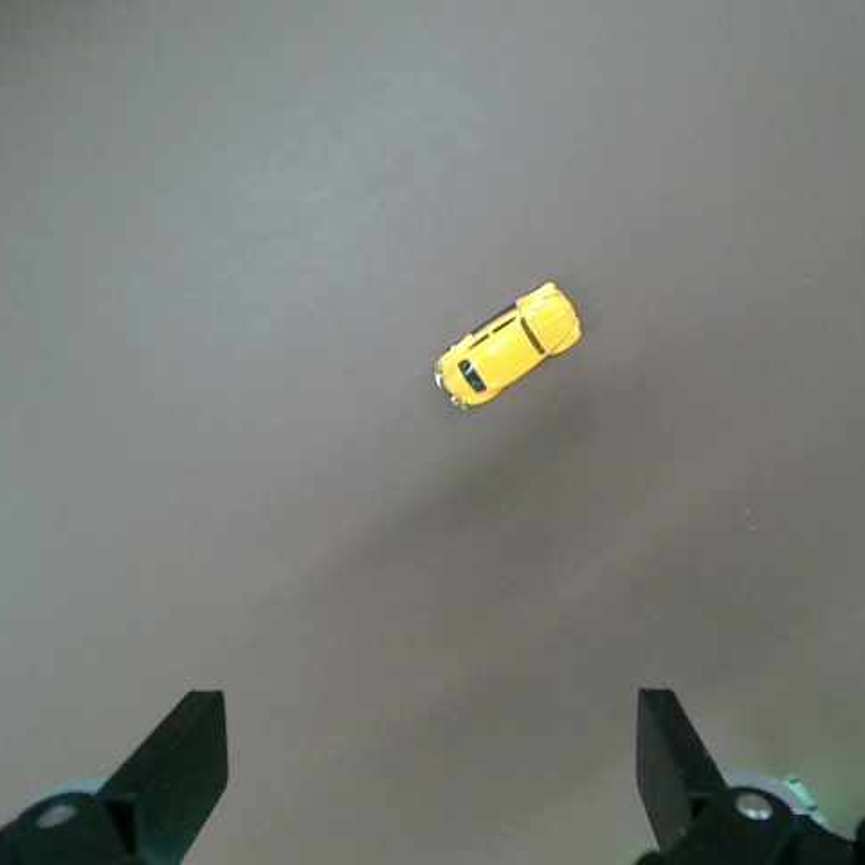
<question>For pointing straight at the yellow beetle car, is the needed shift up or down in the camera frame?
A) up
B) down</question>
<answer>A</answer>
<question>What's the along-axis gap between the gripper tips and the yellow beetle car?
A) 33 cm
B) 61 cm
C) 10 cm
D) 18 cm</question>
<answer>A</answer>
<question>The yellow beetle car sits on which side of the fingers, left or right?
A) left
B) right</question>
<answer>B</answer>
